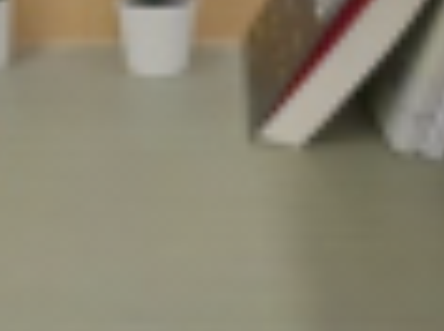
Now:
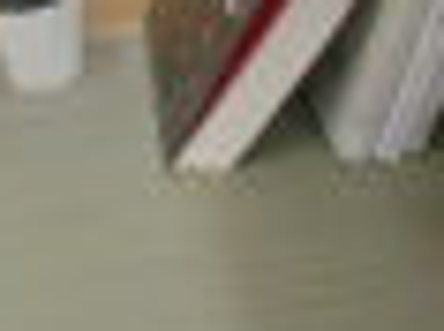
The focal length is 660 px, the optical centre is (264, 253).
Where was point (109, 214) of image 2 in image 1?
[199, 162]
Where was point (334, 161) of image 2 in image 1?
[388, 152]
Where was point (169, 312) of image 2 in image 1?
[239, 228]
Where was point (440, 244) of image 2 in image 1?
out of view
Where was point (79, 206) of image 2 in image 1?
[175, 155]
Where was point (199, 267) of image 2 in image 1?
[268, 204]
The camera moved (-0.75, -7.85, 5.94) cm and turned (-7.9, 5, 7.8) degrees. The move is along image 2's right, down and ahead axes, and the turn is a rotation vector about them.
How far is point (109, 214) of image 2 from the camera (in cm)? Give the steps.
In image 1: (199, 162)
Lens distortion: small
With the camera's turn undone = (199, 162) rotated by (7.9, -5, -7.8) degrees = (119, 79)
Parallax in y = 79 − 214 = -135 px
Pixels from centre = 79 − 253 = -174 px
Depth = (focal length × move down − pixels from centre × move ahead) ÷ parallax = (660 × (-7.85) − (-174) × 5.94) ÷ (-135) = (-5181 − (-1033.56)) ÷ (-135) = -4147.44 ÷ (-135) = 30.7 cm
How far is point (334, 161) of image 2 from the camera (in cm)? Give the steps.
In image 1: (388, 152)
Lens distortion: small
With the camera's turn undone = (388, 152) rotated by (7.9, -5, -7.8) degrees = (311, 46)
Parallax in y = 46 − 161 = -115 px
Pixels from centre = 46 − 253 = -207 px
Depth = (focal length × move down − pixels from centre × move ahead) ÷ parallax = (660 × (-7.85) − (-207) × 5.94) ÷ (-115) = (-5181 − (-1229.58)) ÷ (-115) = -3951.42 ÷ (-115) = 34.4 cm
